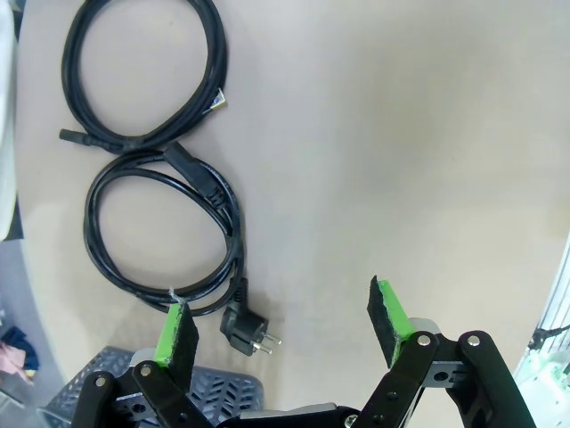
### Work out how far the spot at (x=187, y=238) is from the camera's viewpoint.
The spot at (x=187, y=238) is at a depth of 27.1 cm.

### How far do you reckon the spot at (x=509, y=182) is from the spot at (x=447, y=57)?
As the crow flies, the spot at (x=509, y=182) to the spot at (x=447, y=57) is 11.8 cm.

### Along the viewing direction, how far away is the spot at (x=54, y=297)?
The camera is separated from the spot at (x=54, y=297) by 31.4 cm.

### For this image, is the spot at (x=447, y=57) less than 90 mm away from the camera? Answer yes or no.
No

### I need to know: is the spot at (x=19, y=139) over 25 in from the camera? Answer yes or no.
No

